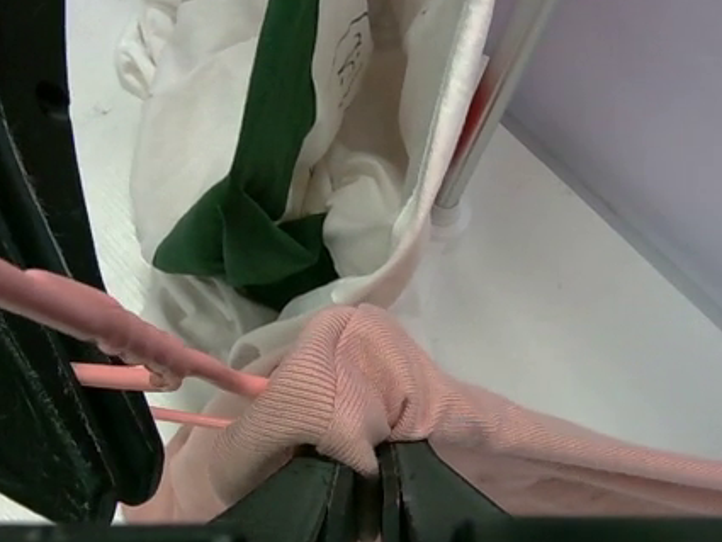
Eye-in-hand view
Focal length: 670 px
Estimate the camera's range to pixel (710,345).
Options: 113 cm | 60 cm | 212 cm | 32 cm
60 cm
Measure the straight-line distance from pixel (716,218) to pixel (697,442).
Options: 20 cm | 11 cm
20 cm
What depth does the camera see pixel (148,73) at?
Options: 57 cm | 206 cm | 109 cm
57 cm
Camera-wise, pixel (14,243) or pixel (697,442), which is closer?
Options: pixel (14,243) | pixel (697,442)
pixel (14,243)
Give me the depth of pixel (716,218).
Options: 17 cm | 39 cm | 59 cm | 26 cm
59 cm
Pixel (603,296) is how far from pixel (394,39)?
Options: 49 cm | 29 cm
29 cm
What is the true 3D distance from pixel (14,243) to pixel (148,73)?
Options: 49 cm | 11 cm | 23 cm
49 cm
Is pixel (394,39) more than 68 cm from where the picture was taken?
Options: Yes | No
No
